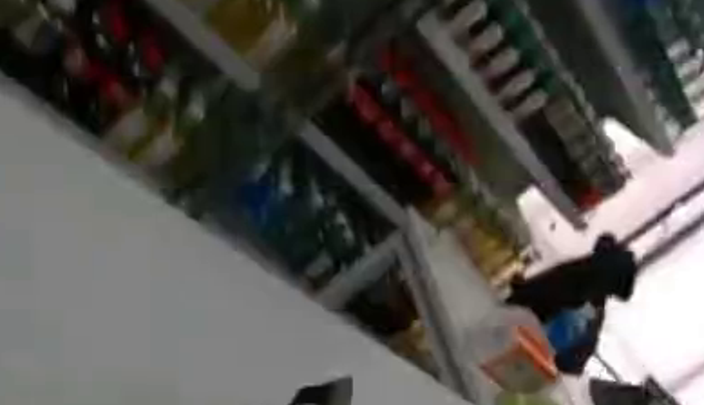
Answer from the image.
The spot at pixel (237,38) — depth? 1.26 m.
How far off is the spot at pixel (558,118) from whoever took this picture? 1.54 m.
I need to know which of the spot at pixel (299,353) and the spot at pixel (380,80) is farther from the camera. The spot at pixel (380,80).
